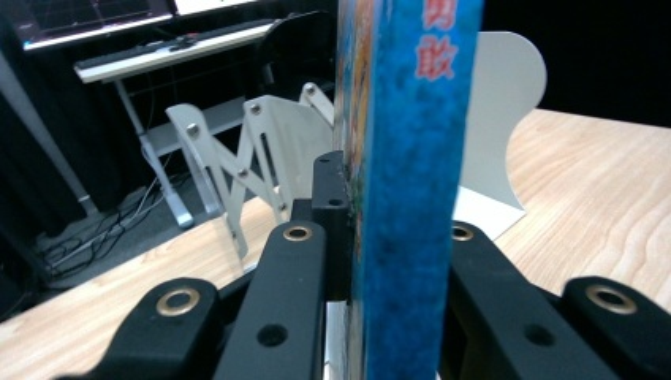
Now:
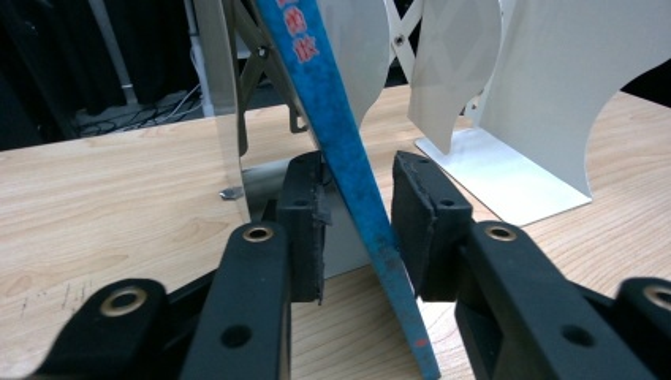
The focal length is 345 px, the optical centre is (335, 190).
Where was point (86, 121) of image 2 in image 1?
[48, 244]
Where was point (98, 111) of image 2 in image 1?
[59, 231]
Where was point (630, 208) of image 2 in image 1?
[554, 210]
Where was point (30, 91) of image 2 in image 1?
out of view
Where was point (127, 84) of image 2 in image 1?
[83, 196]
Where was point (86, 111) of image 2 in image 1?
[46, 235]
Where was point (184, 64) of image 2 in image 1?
[138, 162]
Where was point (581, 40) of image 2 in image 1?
[476, 100]
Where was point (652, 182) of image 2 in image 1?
[565, 183]
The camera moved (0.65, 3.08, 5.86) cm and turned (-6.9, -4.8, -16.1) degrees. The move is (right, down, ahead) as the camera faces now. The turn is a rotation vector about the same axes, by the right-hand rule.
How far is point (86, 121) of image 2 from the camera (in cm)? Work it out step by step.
In image 1: (48, 244)
Lens distortion: small
Corrected for the turn = (48, 244) rotated by (6.9, 4.8, 16.1) degrees = (95, 128)
Disparity in x = 95 - 86 = 9 px, too small to triangulate
Depth: about 169.0 cm
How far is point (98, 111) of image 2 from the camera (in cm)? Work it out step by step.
In image 1: (59, 231)
Lens distortion: small
Corrected for the turn = (59, 231) rotated by (6.9, 4.8, 16.1) degrees = (107, 119)
Disparity in x = 107 - 98 = 9 px, too small to triangulate
Depth: about 176.2 cm
